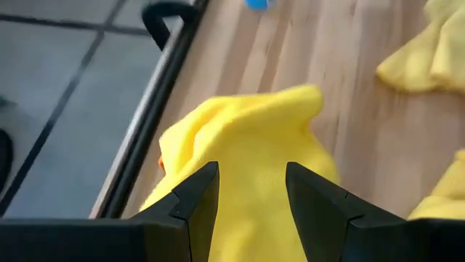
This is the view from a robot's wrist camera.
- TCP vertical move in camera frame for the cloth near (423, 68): up
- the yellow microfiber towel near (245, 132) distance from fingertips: 4.1 in
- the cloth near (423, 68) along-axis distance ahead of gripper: 7.3 in
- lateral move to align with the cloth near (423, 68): right: 8.3 in
